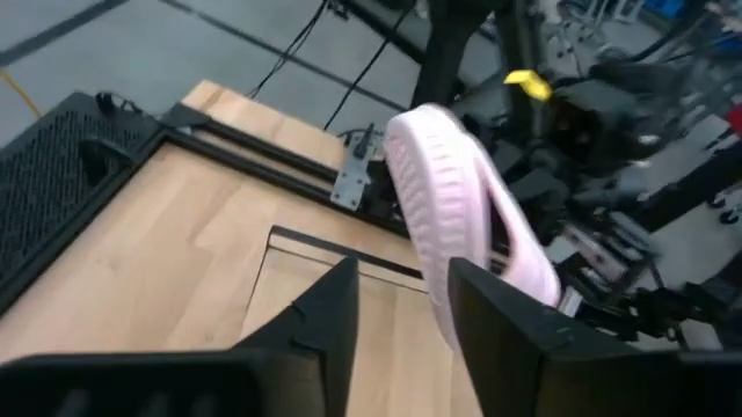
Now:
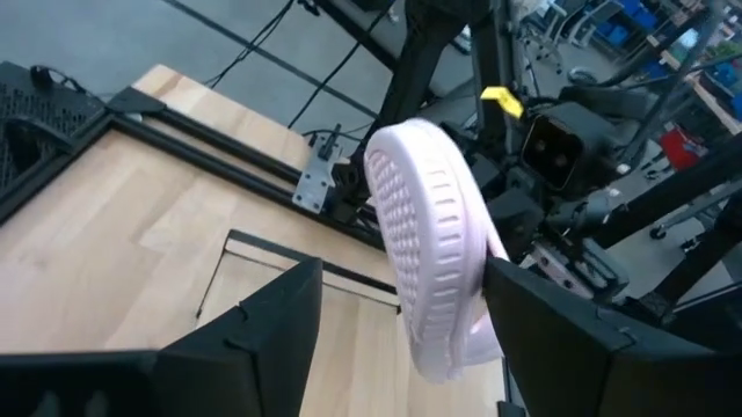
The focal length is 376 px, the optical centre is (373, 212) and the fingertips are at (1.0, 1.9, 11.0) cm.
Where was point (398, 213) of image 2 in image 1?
[415, 200]
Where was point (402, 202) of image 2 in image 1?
[417, 188]
